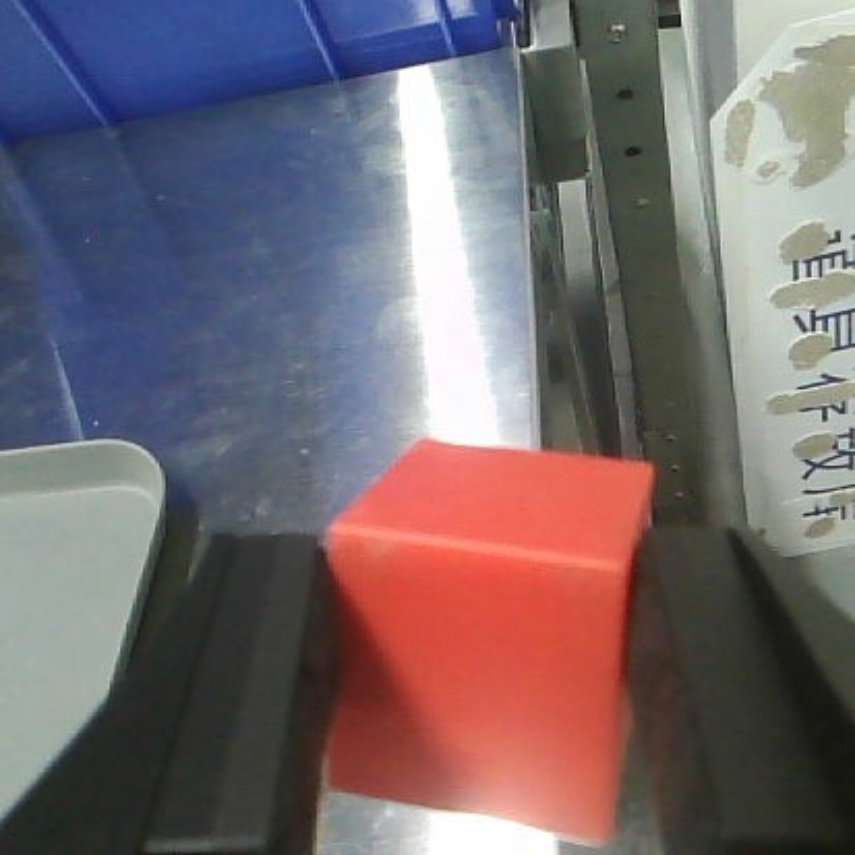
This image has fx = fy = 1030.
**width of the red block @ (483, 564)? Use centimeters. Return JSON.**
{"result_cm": 3.0}

